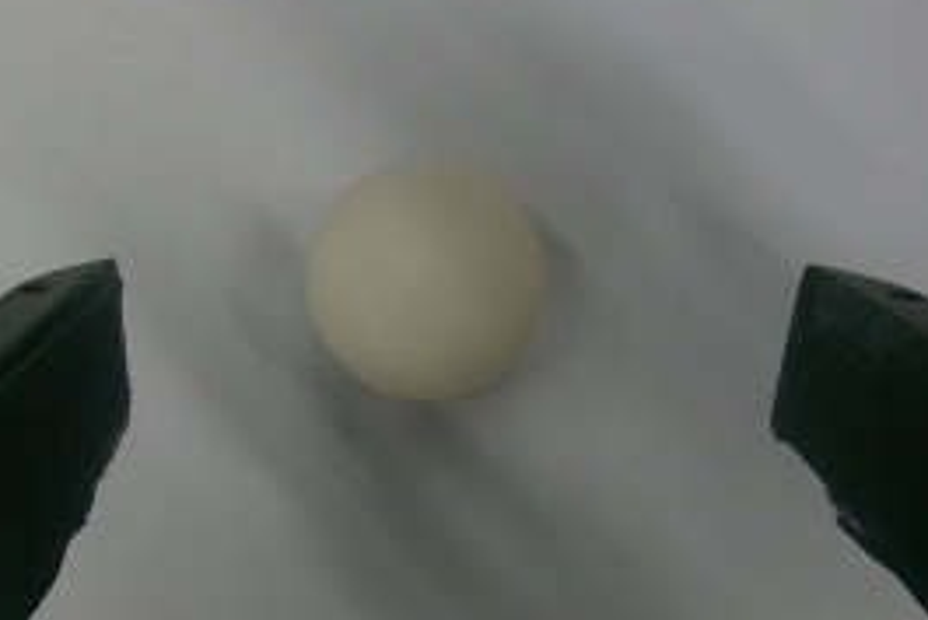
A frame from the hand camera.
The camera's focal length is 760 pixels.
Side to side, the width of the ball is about 4.0 cm.
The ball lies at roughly 11.7 cm from the camera.
